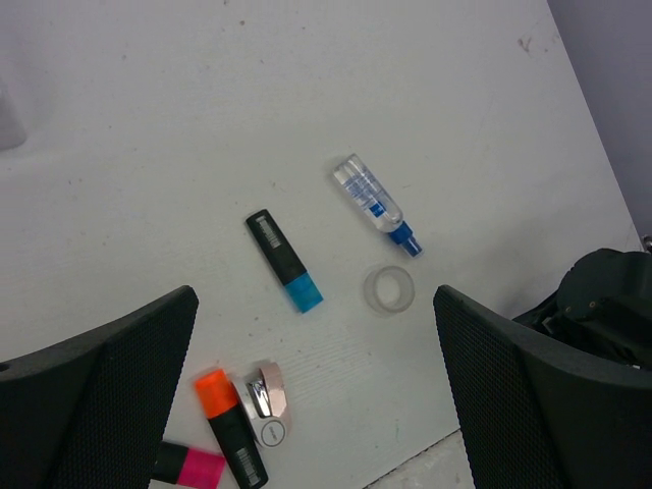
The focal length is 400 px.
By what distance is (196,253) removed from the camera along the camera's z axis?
1.182 feet

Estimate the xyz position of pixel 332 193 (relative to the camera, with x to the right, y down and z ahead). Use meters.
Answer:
(0.000, -0.058, 0.427)

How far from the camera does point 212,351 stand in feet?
1.15

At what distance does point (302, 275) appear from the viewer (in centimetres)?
37.8

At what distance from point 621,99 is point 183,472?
78.3 cm

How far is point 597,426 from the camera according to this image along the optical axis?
0.06m

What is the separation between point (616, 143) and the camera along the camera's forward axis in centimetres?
65.1

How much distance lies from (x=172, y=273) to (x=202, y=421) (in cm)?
12.9

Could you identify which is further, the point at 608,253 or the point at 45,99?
the point at 45,99

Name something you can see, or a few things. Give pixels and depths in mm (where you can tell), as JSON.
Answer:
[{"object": "blue-capped tube", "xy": [374, 204], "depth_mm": 412}, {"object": "pink-ended highlighter", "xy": [189, 465], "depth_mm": 312}, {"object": "clear tape ring", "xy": [389, 289]}, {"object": "blue-ended highlighter", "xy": [284, 262], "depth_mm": 375}, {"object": "orange-ended highlighter", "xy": [231, 429], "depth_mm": 329}, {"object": "small pinkish eraser holder", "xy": [269, 402], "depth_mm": 336}]

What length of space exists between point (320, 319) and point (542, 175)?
395 millimetres

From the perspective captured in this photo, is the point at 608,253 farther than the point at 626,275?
Yes

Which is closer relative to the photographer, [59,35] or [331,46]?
[59,35]

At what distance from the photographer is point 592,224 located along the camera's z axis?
0.59 m

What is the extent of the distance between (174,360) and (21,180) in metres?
0.29

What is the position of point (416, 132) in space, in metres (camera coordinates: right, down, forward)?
(0.103, -0.141, 0.487)

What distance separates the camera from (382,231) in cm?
43.0

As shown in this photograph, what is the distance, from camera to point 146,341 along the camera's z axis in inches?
4.42
